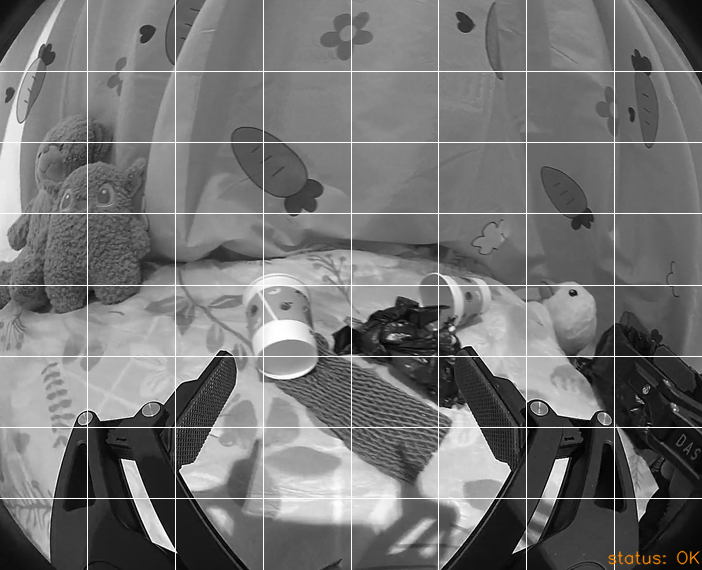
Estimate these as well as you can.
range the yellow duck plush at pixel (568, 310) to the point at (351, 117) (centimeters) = 48.0
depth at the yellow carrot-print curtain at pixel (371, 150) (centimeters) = 32.7
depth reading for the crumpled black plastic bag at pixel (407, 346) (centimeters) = 25.0
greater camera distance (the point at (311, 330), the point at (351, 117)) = point at (351, 117)
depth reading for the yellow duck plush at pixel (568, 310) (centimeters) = 37.5
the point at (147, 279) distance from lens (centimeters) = 31.9
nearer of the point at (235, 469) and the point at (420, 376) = point at (235, 469)
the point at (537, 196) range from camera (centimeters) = 44.0
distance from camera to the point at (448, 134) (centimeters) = 28.8
